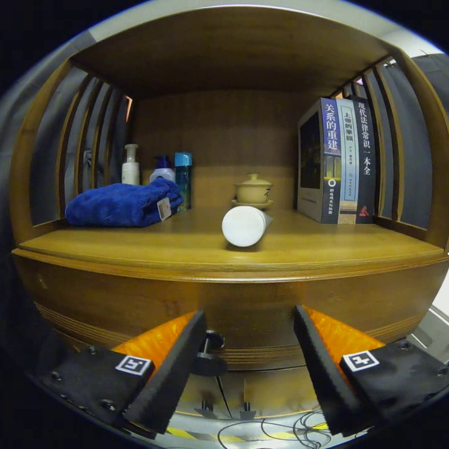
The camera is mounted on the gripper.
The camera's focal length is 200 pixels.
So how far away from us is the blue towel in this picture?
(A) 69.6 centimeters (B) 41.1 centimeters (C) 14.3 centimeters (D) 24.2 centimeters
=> D
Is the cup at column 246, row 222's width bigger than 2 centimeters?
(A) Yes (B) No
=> A
